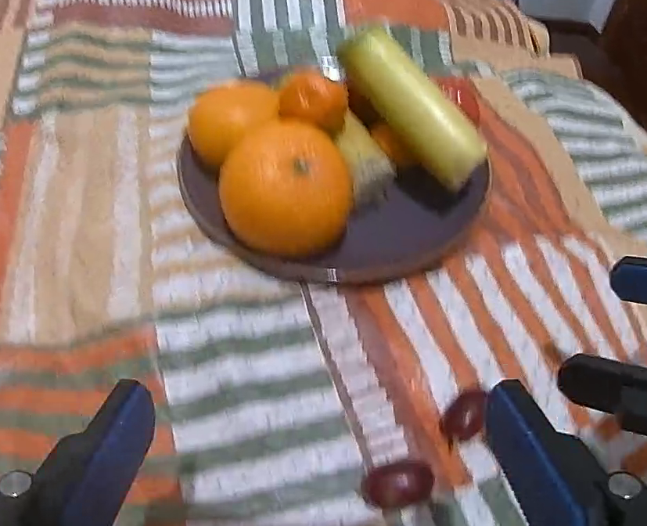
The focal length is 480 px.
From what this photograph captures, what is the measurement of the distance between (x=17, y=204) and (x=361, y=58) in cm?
23.0

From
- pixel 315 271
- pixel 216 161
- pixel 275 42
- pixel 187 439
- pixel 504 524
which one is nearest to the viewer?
pixel 504 524

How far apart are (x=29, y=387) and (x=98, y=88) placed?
23.5cm

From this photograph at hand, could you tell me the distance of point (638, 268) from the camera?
0.149 meters

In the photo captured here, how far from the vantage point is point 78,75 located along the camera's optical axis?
31.8cm

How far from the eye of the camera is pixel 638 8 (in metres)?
1.505

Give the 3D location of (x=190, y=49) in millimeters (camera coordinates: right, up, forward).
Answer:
(-115, 184, 376)

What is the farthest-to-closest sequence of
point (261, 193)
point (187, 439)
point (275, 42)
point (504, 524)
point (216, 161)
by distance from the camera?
1. point (275, 42)
2. point (216, 161)
3. point (261, 193)
4. point (187, 439)
5. point (504, 524)

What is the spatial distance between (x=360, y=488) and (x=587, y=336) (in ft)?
0.469

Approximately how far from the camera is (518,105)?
1.151ft

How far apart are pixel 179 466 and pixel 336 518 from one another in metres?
0.067

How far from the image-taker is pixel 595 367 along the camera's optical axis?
4.90 inches

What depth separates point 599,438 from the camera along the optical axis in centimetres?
18.7

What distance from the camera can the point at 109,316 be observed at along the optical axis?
0.710 ft

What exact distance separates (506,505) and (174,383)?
0.498ft

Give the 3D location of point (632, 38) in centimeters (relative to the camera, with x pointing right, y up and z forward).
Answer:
(134.3, 96.6, 160.2)

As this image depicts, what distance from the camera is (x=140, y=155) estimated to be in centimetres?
29.1

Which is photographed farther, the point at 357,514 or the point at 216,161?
the point at 216,161

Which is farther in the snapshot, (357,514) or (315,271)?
(315,271)

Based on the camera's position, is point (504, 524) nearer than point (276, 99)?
Yes

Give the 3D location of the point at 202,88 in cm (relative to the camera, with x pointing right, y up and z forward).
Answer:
(-9.3, 13.4, 34.5)

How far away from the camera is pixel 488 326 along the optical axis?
227 millimetres

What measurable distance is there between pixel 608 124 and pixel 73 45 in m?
0.465
